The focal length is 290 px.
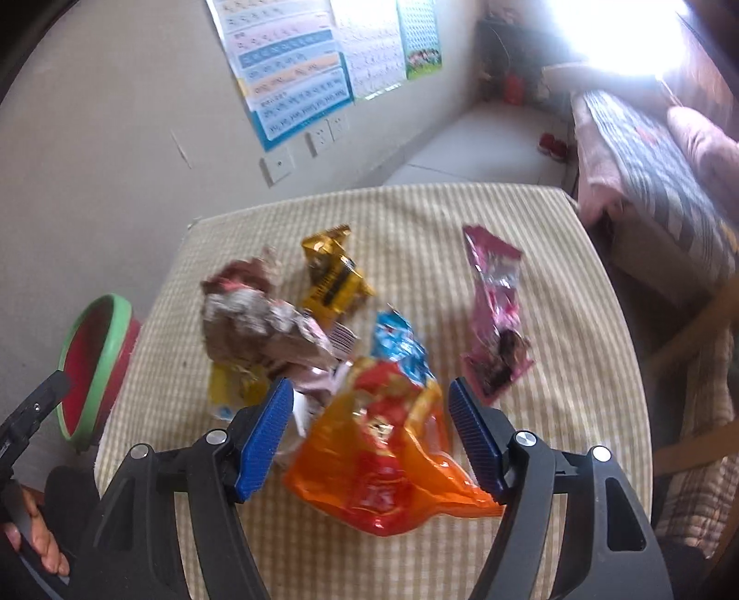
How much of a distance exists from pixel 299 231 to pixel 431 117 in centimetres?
131.9

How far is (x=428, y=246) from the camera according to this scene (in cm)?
24.9

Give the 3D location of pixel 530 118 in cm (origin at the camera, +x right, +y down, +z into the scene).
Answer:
(112.6, -134.8, 140.7)

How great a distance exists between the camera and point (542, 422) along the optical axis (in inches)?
5.94

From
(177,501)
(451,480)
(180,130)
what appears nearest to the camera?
(451,480)

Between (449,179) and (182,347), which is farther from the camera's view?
(449,179)

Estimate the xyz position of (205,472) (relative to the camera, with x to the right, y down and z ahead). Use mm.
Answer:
(-42, 41, 56)

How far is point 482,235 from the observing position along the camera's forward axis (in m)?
0.173

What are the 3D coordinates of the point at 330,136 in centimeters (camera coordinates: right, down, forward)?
(-12.0, -54.2, 75.5)

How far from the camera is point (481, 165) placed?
1.101 meters

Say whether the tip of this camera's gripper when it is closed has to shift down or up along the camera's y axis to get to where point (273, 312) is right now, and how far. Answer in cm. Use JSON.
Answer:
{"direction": "up", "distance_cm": 3.6}

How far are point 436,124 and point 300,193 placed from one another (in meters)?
0.981

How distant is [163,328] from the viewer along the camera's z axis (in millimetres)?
256

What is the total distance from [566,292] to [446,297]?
106 millimetres

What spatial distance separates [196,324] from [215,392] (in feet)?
0.417

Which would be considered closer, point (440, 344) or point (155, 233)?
point (440, 344)

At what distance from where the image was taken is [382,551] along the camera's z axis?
12.6 cm

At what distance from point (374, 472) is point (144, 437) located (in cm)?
23.8

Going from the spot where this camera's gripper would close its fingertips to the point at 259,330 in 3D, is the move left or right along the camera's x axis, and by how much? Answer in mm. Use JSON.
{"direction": "left", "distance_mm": 52}

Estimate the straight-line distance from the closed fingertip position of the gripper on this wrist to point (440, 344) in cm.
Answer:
8.4

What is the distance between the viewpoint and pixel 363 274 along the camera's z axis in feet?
0.801

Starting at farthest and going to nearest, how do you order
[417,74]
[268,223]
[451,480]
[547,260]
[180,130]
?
1. [417,74]
2. [180,130]
3. [268,223]
4. [547,260]
5. [451,480]

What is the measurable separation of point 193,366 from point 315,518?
0.170 meters

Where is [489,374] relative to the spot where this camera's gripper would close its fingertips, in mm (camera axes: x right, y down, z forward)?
(67, -1, 19)

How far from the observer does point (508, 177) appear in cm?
102.9

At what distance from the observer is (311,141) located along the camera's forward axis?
0.708m

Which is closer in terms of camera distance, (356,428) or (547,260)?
(356,428)
